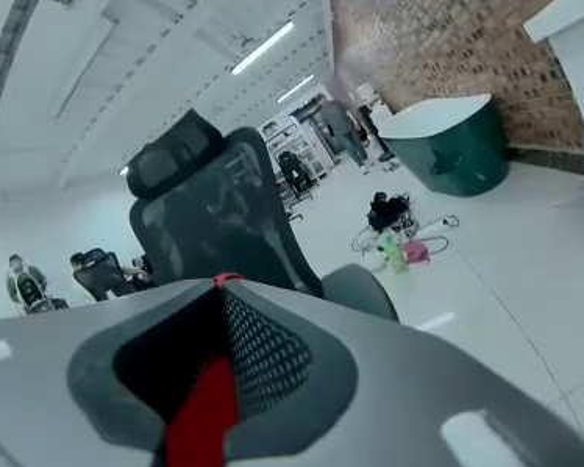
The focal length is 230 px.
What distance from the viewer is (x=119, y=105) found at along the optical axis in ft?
7.325

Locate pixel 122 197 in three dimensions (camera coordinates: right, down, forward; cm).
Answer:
(-350.5, -59.8, 410.5)

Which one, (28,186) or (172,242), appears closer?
(172,242)

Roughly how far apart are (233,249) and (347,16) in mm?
3348

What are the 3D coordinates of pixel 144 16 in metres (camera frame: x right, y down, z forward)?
(-1.327, -2.063, 1.340)

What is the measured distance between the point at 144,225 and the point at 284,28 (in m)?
3.305

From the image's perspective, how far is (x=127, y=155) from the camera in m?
3.824

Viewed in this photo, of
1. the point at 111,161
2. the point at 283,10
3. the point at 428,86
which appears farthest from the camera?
the point at 111,161

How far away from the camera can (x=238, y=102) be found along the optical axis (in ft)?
13.912

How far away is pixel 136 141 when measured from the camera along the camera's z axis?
11.823 ft

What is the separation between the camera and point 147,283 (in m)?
2.519

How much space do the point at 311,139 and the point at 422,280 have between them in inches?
152.05

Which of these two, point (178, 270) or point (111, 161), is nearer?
point (178, 270)

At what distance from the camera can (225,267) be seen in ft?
2.000

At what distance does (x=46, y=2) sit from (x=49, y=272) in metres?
3.822

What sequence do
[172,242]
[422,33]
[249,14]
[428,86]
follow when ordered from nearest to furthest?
[172,242] < [422,33] < [428,86] < [249,14]

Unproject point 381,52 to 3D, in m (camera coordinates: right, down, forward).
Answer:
(1.206, -2.014, 2.318)

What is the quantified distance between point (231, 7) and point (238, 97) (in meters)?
2.333

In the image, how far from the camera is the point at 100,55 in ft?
4.662

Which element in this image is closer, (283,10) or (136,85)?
(136,85)

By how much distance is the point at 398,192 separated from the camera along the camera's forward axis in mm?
2443

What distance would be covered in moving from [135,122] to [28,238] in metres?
2.700

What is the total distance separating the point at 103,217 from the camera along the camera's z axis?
143.99 inches
